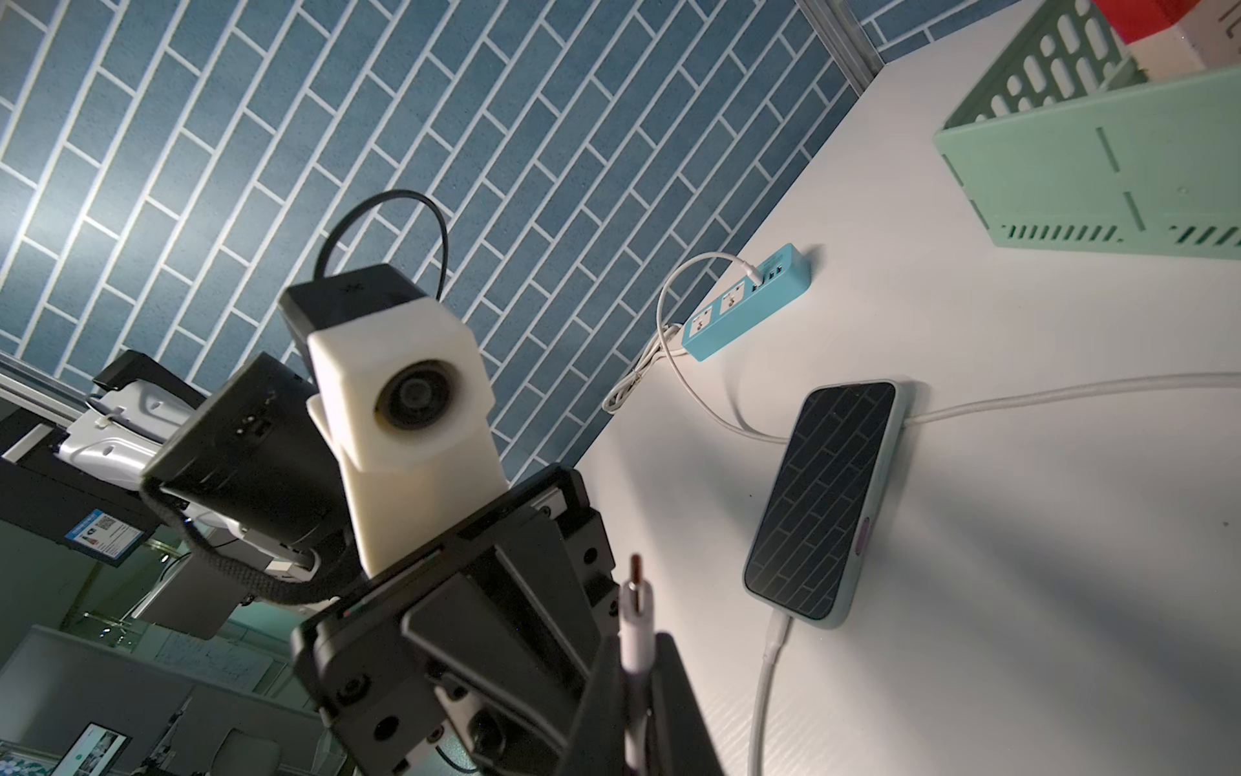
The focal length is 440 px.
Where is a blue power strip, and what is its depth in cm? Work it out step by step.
Pixel: (747, 302)
Edges: (686, 349), (805, 260)
Size in the image = √((805 − 686)² + (349 − 260)²) = 149 px
Real size ≈ 16.2 cm
Distance = focal length × real size ÷ size in the image = 440 × 16.2 ÷ 149 = 47.8 cm
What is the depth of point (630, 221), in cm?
64.8
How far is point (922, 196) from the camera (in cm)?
38.1
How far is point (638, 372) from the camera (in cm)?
70.7
